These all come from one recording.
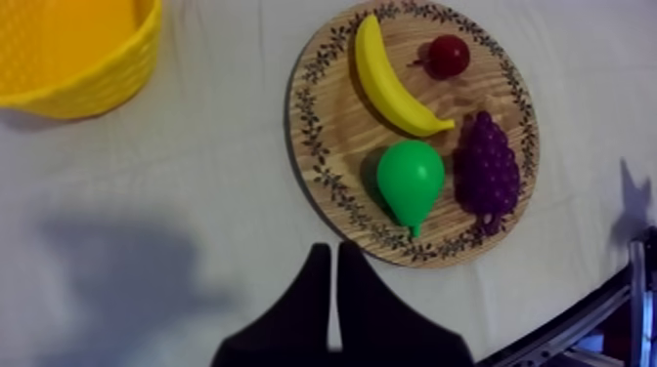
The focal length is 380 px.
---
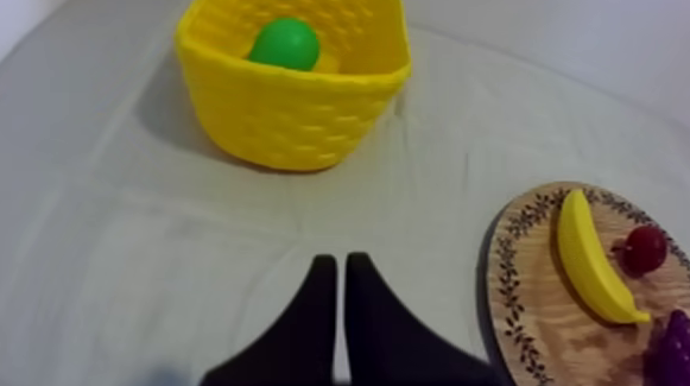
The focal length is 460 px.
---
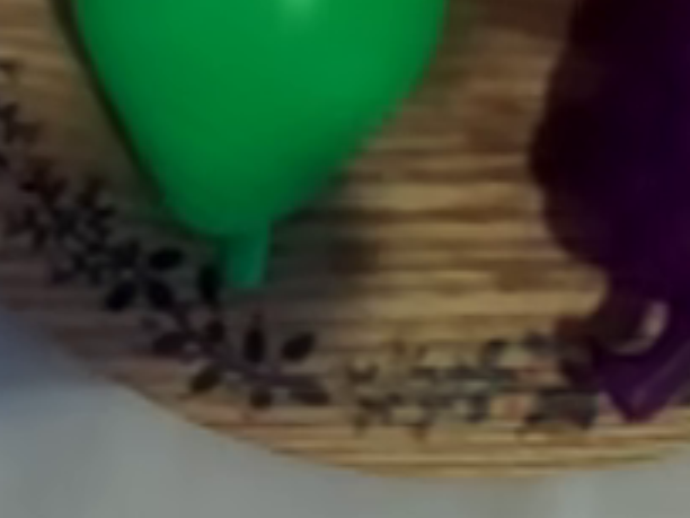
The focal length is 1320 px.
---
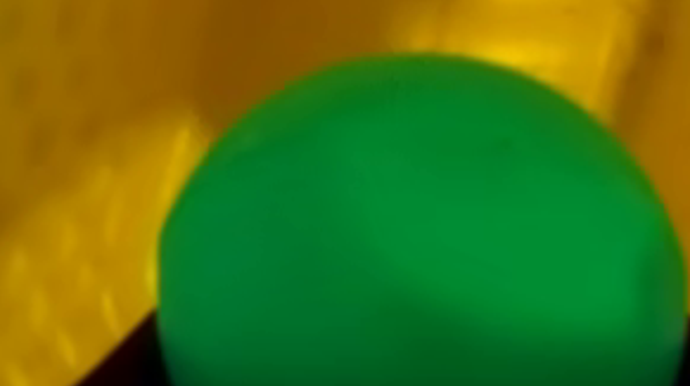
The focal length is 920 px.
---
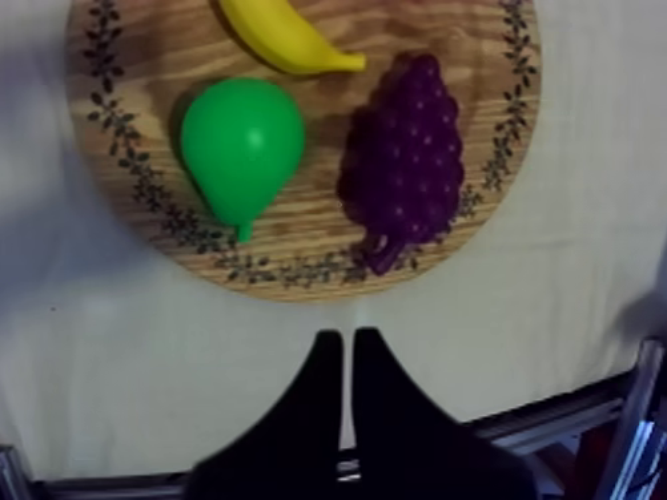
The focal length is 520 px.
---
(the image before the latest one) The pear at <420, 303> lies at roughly 3.9 inches from the camera.
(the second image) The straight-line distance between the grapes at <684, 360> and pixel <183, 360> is 17.0 inches.
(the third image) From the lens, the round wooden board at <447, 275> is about 12.2 inches away.
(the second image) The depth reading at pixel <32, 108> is 15.7 inches.
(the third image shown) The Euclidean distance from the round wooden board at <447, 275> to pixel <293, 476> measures 2.4 inches.
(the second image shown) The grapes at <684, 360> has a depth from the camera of 12.6 inches.
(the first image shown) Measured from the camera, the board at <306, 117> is 15.9 inches away.
